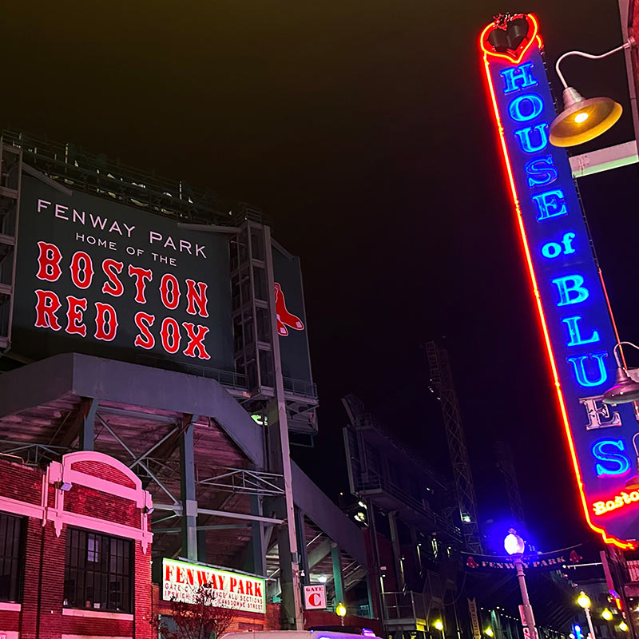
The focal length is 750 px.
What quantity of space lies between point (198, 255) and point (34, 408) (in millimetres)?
15517

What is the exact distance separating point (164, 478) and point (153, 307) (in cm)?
873

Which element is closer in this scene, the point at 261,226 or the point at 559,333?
the point at 559,333

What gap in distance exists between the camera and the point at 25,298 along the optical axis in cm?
3441

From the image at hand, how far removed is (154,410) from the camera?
31.3m

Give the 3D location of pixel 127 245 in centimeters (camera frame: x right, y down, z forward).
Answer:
(-1010, -388, 3919)

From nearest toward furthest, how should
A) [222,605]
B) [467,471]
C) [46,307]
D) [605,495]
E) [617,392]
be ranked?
[617,392] → [605,495] → [222,605] → [46,307] → [467,471]

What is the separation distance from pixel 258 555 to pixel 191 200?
21.5 m

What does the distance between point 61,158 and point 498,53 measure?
27578 millimetres

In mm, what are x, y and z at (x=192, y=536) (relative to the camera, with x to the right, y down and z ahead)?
(-5178, 8870, 30500)

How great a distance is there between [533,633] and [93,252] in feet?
88.5

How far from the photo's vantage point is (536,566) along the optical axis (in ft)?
114

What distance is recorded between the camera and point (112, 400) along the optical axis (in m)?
29.6

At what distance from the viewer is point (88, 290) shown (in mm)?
36562

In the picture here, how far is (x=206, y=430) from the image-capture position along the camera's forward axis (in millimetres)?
33812

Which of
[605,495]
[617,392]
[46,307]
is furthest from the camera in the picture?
[46,307]

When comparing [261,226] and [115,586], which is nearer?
[115,586]

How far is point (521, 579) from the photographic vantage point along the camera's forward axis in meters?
20.2

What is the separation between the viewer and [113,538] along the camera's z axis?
2427 cm

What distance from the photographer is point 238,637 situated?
40.6ft

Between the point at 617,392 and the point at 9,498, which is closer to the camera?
the point at 617,392

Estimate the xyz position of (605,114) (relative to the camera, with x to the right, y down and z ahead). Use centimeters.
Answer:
(384, -275, 1001)

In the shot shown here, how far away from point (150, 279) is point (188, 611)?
19.2 meters
